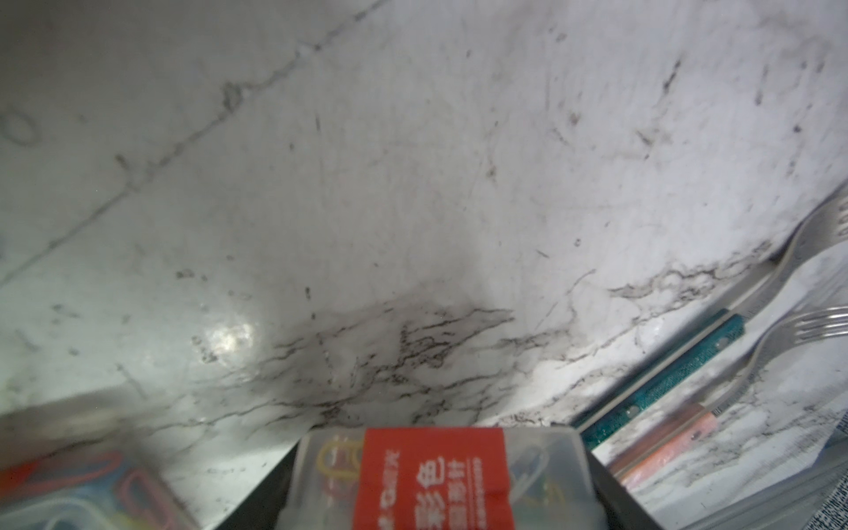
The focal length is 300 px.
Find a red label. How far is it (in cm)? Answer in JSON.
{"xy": [407, 490], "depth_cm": 5.8}
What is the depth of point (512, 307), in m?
0.095
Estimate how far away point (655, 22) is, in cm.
7.1
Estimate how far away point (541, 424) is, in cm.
12.6
